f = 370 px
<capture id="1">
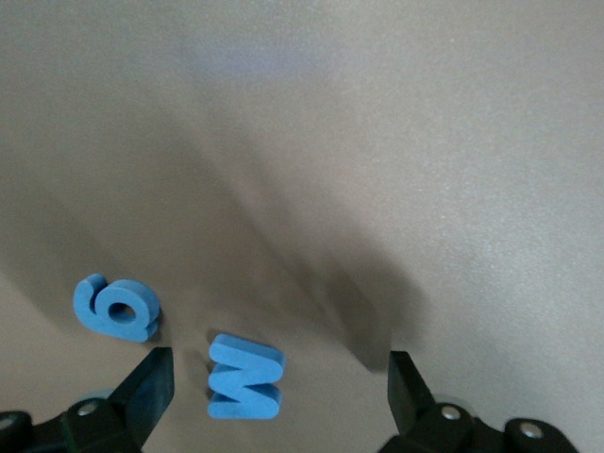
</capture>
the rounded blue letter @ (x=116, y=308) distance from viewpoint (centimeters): 15.3
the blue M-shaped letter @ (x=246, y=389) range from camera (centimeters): 15.6
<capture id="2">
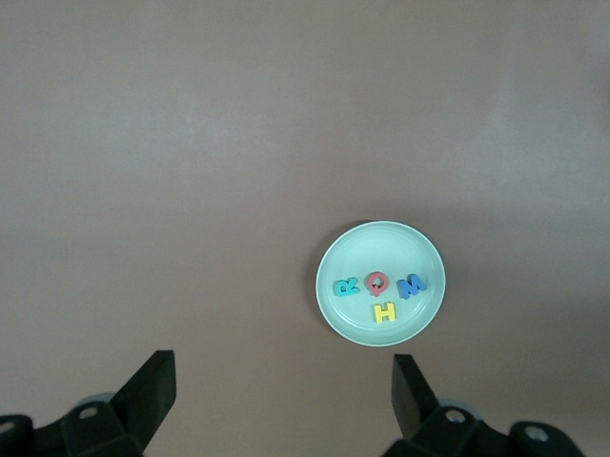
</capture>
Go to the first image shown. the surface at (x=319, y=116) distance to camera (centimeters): 12.8
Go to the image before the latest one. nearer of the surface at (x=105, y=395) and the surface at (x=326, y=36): surface at (x=326, y=36)
